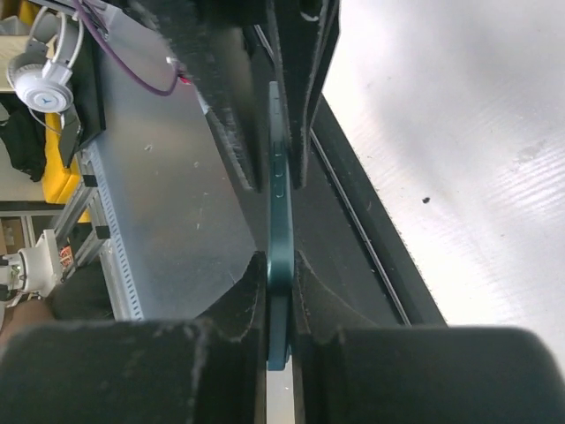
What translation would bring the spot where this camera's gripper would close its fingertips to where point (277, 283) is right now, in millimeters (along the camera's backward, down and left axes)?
(46, 3, 0)

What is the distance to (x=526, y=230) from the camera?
0.246m

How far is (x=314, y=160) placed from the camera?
363mm

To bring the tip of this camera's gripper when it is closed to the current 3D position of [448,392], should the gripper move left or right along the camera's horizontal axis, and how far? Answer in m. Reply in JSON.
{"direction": "right", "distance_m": 0.016}

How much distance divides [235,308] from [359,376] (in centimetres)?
5.8

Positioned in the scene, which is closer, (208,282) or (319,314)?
(319,314)

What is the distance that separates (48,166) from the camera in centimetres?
262.1

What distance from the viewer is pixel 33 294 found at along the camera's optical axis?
0.796 meters

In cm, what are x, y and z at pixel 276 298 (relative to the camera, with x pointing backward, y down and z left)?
(-10.3, 2.4, 0.2)

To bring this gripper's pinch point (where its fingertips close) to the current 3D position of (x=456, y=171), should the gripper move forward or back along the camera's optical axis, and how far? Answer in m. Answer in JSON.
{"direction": "forward", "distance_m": 0.126}

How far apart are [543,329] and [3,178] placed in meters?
3.289

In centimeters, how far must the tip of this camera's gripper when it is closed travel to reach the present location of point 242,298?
5.8

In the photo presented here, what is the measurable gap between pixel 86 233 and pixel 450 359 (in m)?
0.901

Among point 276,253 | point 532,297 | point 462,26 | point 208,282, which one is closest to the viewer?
point 276,253

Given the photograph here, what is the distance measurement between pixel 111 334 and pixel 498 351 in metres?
0.037

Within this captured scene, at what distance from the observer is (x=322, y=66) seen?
0.157 meters

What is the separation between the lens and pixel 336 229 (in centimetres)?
34.7

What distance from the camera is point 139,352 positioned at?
0.032 meters

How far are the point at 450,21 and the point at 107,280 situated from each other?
71.8cm

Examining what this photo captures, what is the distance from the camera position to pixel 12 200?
2.532 meters

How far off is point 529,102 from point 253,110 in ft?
0.696

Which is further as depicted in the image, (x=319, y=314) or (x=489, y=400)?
(x=319, y=314)

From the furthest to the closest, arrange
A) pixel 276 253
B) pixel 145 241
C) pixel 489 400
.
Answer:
1. pixel 145 241
2. pixel 276 253
3. pixel 489 400

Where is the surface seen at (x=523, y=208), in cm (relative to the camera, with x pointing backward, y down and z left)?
(-24.7, -0.6, -17.4)

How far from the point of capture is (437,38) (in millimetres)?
281

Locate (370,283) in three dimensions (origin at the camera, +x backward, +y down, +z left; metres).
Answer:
(-0.325, 0.063, -0.082)

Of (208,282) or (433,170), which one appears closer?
(433,170)
